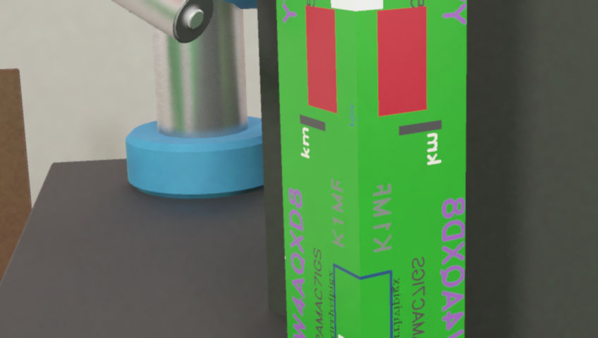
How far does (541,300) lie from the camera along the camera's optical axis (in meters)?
0.40

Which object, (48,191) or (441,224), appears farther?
(48,191)

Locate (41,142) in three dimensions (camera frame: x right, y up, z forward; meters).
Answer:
(-0.904, 0.093, 3.909)

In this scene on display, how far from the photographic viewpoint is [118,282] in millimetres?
550

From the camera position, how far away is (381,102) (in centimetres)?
31.7

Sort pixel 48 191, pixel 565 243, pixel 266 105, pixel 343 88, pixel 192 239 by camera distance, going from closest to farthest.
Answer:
pixel 343 88 → pixel 565 243 → pixel 266 105 → pixel 192 239 → pixel 48 191

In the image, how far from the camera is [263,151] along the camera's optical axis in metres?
0.49

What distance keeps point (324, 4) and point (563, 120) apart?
105 millimetres

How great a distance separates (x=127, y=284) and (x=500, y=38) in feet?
0.80

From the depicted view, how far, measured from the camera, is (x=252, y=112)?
351.3 cm

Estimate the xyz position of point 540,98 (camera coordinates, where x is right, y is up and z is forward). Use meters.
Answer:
(0.083, 0.024, 0.383)

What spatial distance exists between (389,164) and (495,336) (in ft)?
0.40

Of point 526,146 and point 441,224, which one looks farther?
point 526,146

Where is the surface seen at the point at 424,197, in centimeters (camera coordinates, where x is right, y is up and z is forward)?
(3.7, -0.9, 33.2)

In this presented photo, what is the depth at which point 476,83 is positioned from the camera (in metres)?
0.40

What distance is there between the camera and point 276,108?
1.569 ft

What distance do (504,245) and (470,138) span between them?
0.135 ft

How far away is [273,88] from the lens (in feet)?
1.56

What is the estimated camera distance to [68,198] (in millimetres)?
708

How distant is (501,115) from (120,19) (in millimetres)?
3349

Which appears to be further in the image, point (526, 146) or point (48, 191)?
point (48, 191)

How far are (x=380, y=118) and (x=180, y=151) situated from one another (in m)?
0.38

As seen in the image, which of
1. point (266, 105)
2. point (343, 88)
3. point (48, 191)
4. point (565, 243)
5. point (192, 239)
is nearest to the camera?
point (343, 88)
